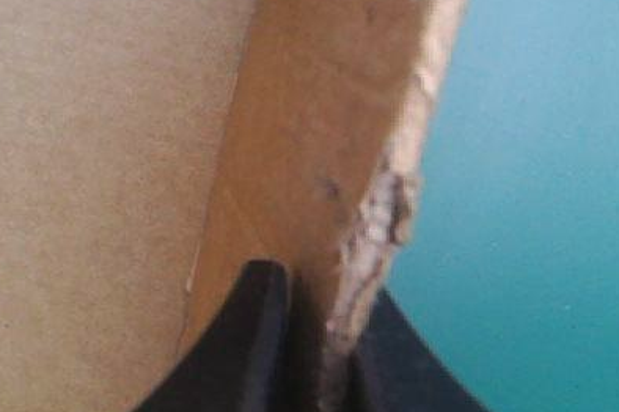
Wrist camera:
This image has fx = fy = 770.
Aiming the tool tip at the box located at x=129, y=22 without moving forward requires 43 mm left and 28 mm up.
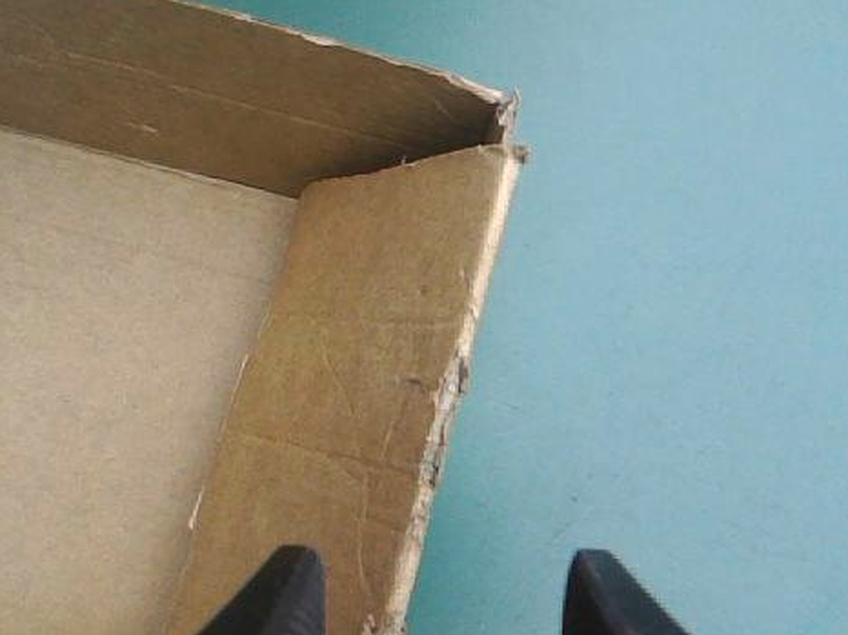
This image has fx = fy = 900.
Aiming the tool tip at the box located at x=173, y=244 without moving forward requires 89 mm left and 8 mm up.
